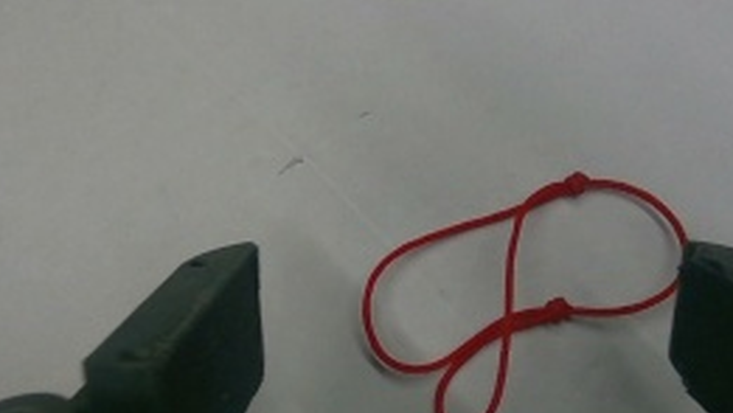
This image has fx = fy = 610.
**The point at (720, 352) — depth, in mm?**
77 mm

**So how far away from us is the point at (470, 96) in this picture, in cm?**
13.0 cm

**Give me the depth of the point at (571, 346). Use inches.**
4.3 in

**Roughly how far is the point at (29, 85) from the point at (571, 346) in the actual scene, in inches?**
5.2 in

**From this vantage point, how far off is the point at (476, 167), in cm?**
12.5 cm

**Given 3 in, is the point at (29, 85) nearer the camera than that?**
no

